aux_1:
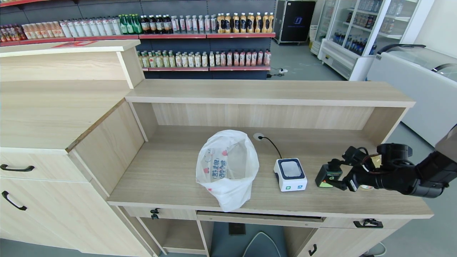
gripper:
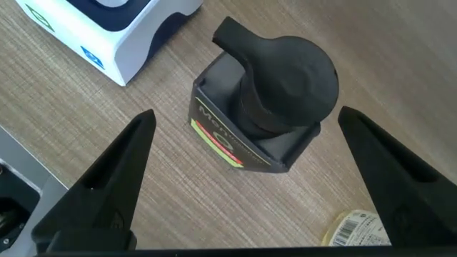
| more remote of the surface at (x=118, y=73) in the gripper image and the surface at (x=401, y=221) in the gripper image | The surface at (x=118, y=73) in the gripper image |
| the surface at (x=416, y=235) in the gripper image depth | 7 cm |
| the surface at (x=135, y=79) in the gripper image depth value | 20 cm |
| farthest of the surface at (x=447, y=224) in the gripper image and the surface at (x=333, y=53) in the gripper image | The surface at (x=333, y=53) in the gripper image |
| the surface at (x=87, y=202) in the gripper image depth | 7 cm |
